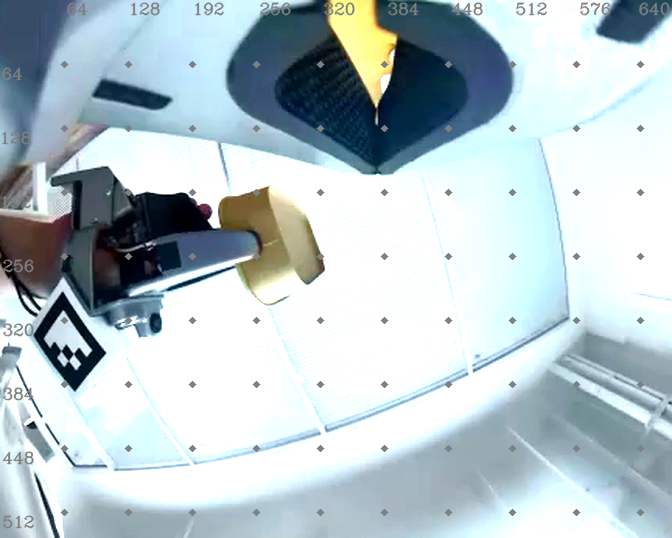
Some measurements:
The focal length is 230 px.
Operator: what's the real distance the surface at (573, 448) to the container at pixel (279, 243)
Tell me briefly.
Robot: Somewhere around 2.83 meters.
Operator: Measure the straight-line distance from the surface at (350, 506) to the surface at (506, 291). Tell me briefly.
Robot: It comes to 2.22 meters.
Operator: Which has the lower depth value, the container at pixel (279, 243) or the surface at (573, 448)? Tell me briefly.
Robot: That's the container at pixel (279, 243).
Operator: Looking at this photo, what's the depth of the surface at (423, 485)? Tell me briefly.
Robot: Somewhere near 1.47 meters.
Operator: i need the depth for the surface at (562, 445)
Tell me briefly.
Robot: I'd say 1.21 meters.
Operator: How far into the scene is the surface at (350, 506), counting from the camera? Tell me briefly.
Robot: The surface at (350, 506) sits about 1.46 meters away.
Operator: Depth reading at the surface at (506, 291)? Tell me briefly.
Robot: It's roughly 1.40 meters from the lens.
